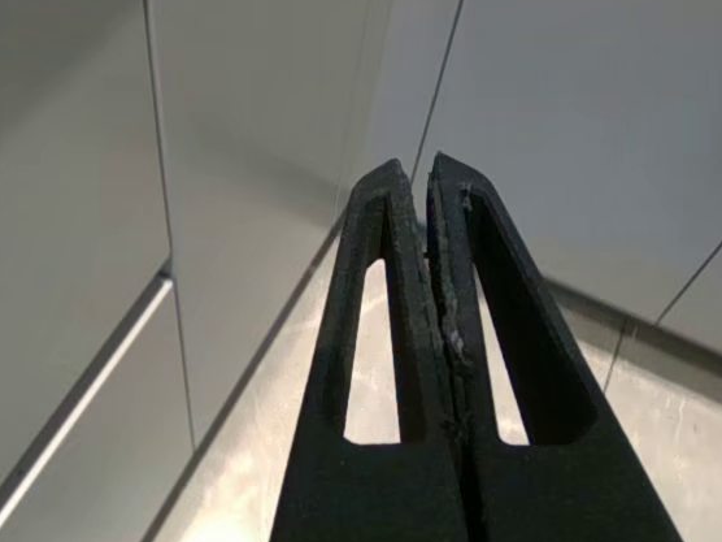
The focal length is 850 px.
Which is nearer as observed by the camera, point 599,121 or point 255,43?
point 255,43

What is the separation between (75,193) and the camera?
1.273 feet

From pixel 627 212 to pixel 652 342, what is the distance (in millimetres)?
265

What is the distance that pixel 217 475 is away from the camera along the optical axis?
93.1 cm

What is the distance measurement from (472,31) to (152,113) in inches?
16.51

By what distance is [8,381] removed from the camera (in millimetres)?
409

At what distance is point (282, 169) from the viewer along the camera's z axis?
2.215 feet

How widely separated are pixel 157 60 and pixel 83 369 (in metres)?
0.19

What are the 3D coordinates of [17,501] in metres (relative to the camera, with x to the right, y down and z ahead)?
(-0.195, 0.129, 0.482)

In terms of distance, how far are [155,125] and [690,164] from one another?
540 mm

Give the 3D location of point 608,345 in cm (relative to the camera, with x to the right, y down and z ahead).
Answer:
(30.3, 9.0, 105.7)

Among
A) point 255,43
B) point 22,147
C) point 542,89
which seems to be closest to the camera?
point 22,147

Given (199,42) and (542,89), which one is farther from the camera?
(542,89)

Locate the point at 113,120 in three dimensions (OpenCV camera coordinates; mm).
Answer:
(-117, -71, 392)

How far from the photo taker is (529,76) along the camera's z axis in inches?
30.55

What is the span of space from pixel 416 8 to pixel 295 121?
0.20 metres

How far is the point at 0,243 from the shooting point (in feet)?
1.14

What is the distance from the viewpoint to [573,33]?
722 mm

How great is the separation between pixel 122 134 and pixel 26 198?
0.230ft

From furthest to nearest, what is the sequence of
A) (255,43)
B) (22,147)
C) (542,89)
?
(542,89)
(255,43)
(22,147)

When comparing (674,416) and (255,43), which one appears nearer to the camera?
(255,43)

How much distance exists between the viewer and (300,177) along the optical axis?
0.73m

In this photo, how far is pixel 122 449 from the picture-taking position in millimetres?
622
